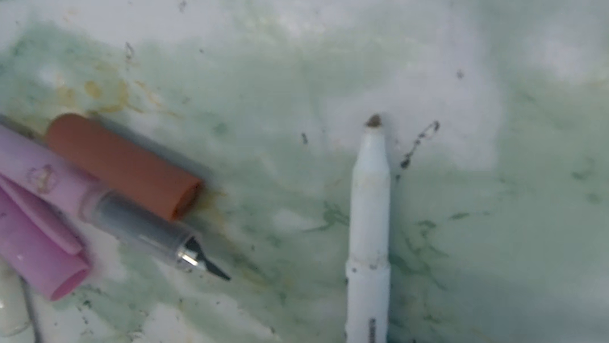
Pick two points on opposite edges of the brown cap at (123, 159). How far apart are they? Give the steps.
True size ≈ 1.2 cm
Opposite edges: (109, 186), (133, 143)
Size in pixels = √((133 − 109)² + (186 − 143)²) = 49 px
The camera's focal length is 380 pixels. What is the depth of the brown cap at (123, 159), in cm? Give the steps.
Distance = focal length × true size ÷ size in pixels = 380 × 1.2 ÷ 49 = 9.3 cm
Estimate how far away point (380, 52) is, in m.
0.076
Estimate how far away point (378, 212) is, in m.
0.082
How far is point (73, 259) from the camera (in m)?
0.116
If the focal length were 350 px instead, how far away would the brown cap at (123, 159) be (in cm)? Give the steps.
Distance = focal length × true size ÷ size in pixels = 350 × 1.2 ÷ 49 = 8.6 cm
